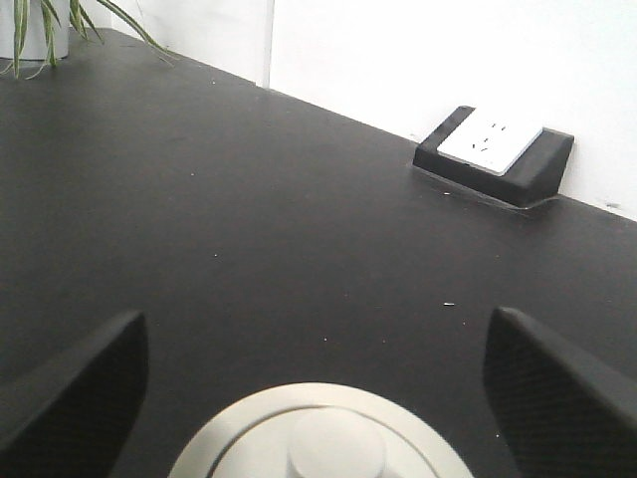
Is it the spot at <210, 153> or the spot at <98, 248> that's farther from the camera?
spot at <210, 153>
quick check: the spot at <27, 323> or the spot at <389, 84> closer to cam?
spot at <27, 323>
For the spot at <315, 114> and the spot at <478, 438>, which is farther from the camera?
spot at <315, 114>
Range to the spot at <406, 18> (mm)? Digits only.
686
